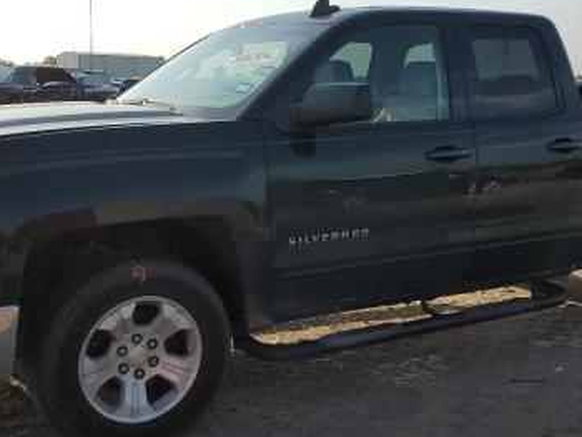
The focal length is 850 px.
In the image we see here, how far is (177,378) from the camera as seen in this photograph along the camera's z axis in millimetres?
3815

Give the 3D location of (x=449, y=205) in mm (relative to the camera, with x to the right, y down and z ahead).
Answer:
(839, -70, 4449)

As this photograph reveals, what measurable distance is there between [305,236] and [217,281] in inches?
18.7

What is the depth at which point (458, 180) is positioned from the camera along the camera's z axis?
4463 mm

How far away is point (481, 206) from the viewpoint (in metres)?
4.57

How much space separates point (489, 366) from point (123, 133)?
264cm

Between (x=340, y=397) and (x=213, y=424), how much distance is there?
0.74m

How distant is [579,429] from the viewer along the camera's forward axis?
4098 millimetres

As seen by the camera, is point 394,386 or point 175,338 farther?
point 394,386

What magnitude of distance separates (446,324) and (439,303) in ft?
5.80

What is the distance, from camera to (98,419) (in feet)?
11.9

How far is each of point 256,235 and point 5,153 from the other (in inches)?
45.3

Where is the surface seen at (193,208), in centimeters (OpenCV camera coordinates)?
(-42, -4, 371)

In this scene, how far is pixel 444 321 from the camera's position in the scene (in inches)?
180

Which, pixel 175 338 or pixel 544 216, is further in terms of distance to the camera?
pixel 544 216

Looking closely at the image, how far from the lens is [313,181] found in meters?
4.01

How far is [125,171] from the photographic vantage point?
3.58 m

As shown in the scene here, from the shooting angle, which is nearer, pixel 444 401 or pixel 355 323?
pixel 444 401

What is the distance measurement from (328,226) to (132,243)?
3.04 ft

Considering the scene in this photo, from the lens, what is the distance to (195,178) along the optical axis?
12.2 feet

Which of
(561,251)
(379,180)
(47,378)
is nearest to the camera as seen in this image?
(47,378)

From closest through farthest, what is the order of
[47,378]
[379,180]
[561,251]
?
[47,378], [379,180], [561,251]

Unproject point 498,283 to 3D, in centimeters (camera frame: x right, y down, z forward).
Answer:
(118, 37, 479)
